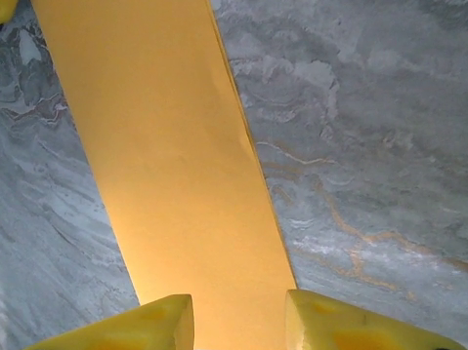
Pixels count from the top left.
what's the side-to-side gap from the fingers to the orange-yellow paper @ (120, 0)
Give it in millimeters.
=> Approximately 46 millimeters left.
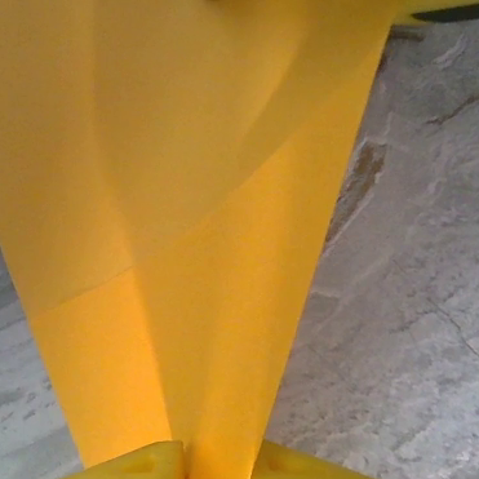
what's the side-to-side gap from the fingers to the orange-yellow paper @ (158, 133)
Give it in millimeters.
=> Approximately 11 millimeters left.
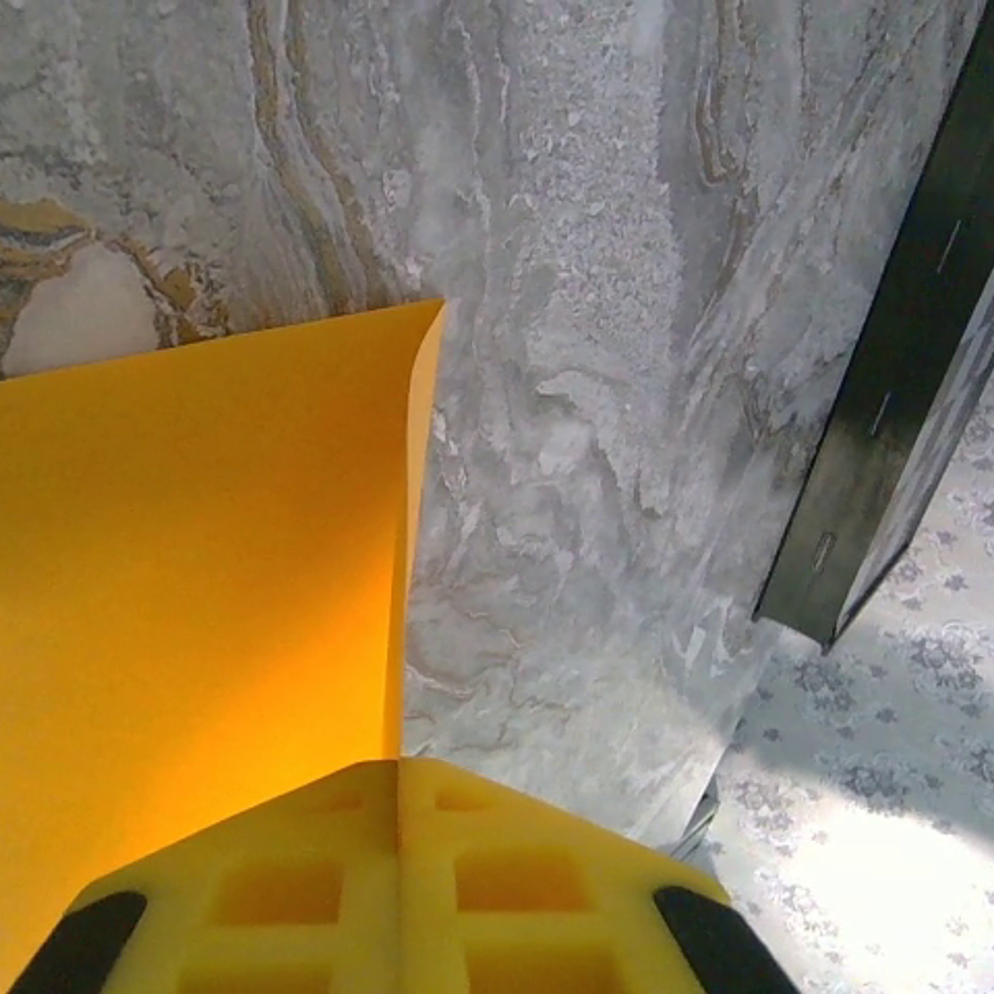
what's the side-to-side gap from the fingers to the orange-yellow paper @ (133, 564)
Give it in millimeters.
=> Approximately 36 millimeters left.
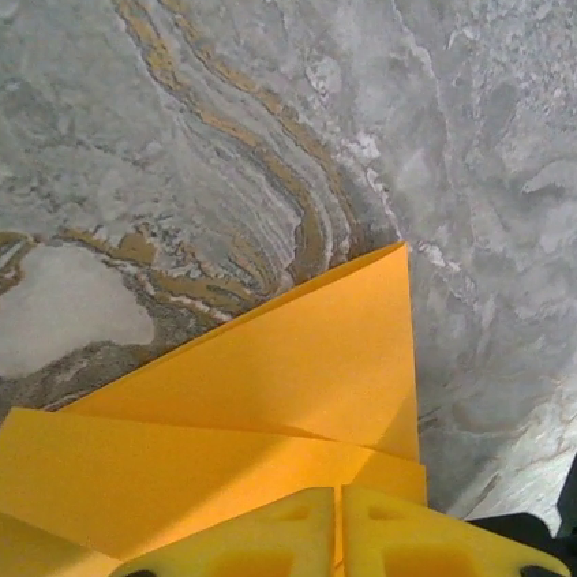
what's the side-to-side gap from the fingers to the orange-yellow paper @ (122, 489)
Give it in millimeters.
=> Approximately 33 millimeters left.
